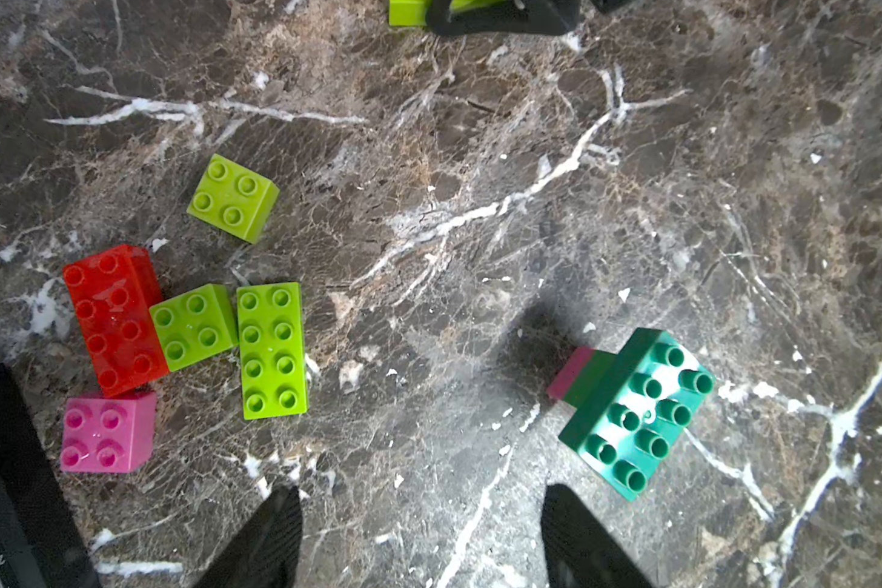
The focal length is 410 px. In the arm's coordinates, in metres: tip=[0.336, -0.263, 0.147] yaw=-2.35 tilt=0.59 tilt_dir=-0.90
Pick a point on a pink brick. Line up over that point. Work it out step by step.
Pink brick: at (107, 442)
Spot straight below the gripper: (397, 399)
Error right in the picture ≈ -0.137 m
Error up in the picture ≈ -0.013 m
Picture right, in the arm's axes = (cos(yaw), sin(yaw)) = (cos(-2.35), sin(-2.35)) = (-0.703, -0.711)
Picture up, in the arm's axes = (-sin(yaw), cos(yaw)) = (0.711, -0.703)
Move = error right * picture right + error up * picture up = -0.137 * (-0.703, -0.711) + (-0.013) * (0.711, -0.703) = (0.087, 0.107) m
New position = tip + move = (0.336, -0.263) + (0.087, 0.107) = (0.423, -0.156) m
Length of the move = sqrt(0.087^2 + 0.107^2) = 0.138 m
Lined up already (within 0.02 m)? 0.138 >= 0.02, so no
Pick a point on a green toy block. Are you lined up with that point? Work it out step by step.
Green toy block: at (232, 200)
Spot straight below the gripper: (397, 399)
Error right in the picture ≈ -0.083 m
Error up in the picture ≈ 0.097 m
Picture right, in the arm's axes = (cos(yaw), sin(yaw)) = (cos(-2.35), sin(-2.35)) = (-0.703, -0.711)
Picture up, in the arm's axes = (-sin(yaw), cos(yaw)) = (0.711, -0.703)
Move = error right * picture right + error up * picture up = -0.083 * (-0.703, -0.711) + 0.097 * (0.711, -0.703) = (0.127, -0.009) m
New position = tip + move = (0.336, -0.263) + (0.127, -0.009) = (0.463, -0.272) m
Length of the move = sqrt(0.127^2 + (-0.009)^2) = 0.127 m
Lined up (within 0.02 m)? 0.127 >= 0.02, so no
